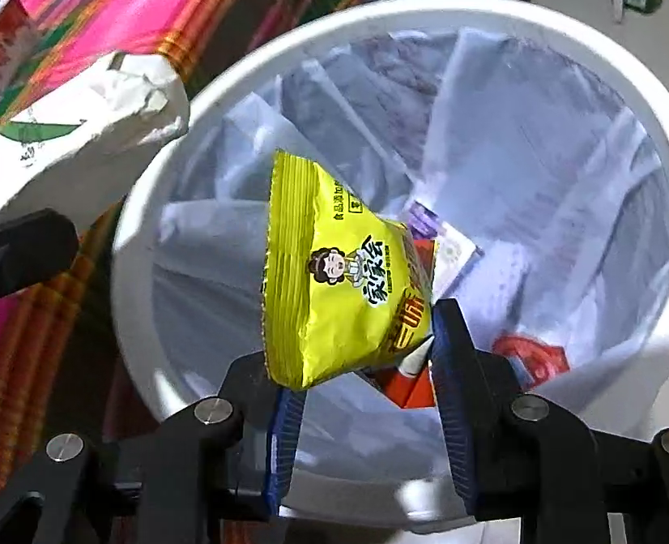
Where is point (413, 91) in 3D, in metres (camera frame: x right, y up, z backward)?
(0.046, 0.104, -0.274)

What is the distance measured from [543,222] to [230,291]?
17.3 cm

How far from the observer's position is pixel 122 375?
0.703ft

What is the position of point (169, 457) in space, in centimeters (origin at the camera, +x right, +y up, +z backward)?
(-2.6, -3.0, -7.2)

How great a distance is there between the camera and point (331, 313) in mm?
100

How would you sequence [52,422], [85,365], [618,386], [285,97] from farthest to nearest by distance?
[285,97]
[85,365]
[52,422]
[618,386]

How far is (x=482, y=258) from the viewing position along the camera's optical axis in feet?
0.930

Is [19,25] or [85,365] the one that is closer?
[85,365]

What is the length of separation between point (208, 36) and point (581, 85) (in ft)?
0.707

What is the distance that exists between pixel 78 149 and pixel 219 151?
132 millimetres

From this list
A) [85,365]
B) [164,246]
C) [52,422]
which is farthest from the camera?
[164,246]

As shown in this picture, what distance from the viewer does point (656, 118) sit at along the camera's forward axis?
0.159m

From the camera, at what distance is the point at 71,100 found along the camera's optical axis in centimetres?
13.6

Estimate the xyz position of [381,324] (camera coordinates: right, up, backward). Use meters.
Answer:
(0.010, -0.011, -0.103)

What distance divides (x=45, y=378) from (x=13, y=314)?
2.8 cm

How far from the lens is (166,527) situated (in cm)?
5.9

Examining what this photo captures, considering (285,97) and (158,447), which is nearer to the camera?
(158,447)

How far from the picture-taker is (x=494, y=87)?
0.803 ft

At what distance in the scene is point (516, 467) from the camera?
0.233 ft

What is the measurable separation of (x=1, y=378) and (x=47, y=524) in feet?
0.453

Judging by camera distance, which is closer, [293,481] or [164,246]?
[293,481]

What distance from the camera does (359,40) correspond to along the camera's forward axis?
9.93 inches

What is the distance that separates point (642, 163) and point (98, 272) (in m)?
0.238
